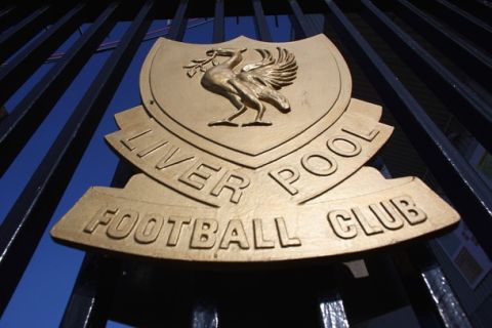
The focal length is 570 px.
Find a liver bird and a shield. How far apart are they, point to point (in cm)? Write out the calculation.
Liver bird: at (247, 81), depth ≈ 98.6 cm
Shield: at (216, 100), depth ≈ 95.3 cm
Offset across the image ≈ 6.3 cm
Depth offset = 98.6 − 95.3 = 3.3 cm
Straight-line distance = √(offset across the image² + depth offset²) = √(6.3² + 3.3²) = 7.1 cm
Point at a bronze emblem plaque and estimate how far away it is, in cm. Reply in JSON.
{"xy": [251, 161], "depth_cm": 82.2}
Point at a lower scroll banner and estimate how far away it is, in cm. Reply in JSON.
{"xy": [257, 226], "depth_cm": 72.4}
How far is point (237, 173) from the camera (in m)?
0.801
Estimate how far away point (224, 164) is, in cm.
82.2
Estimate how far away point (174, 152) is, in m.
0.842
